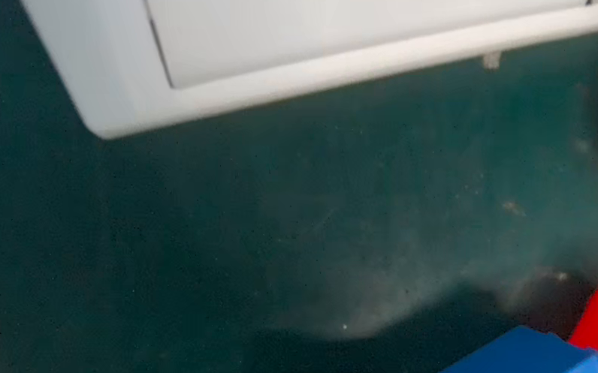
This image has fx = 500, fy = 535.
How much farther the surface at 366,277 is than the surface at 191,34 from the camera: 1.8 inches.
The range from the camera to the surface at 66,259 is 4.8 inches.
Checking the surface at 183,66 against the surface at 278,318, the one with less depth is the surface at 183,66.
Looking through the camera, the surface at 588,271 is about 5.6 inches away.
